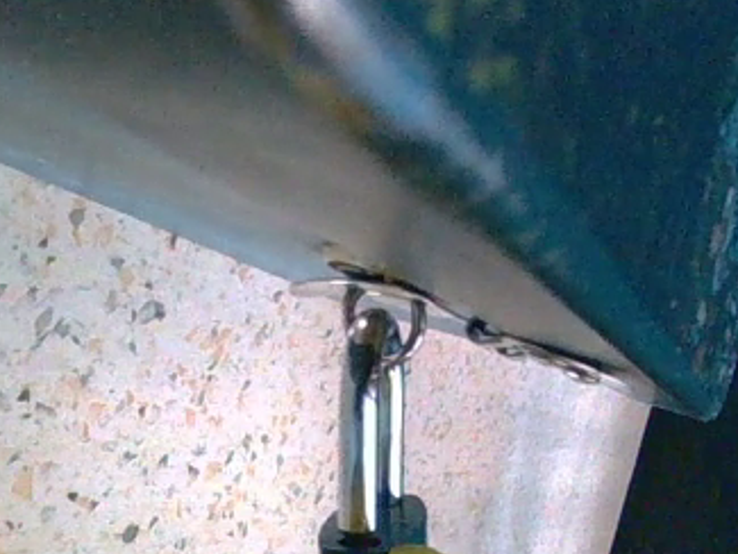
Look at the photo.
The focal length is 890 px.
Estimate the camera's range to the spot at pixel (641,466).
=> 27.1 inches
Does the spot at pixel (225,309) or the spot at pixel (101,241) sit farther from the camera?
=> the spot at pixel (225,309)
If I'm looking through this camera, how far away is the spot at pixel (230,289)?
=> 5.8 inches
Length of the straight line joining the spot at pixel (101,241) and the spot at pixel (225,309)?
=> 1.3 inches
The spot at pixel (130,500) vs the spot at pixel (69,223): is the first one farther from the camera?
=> yes
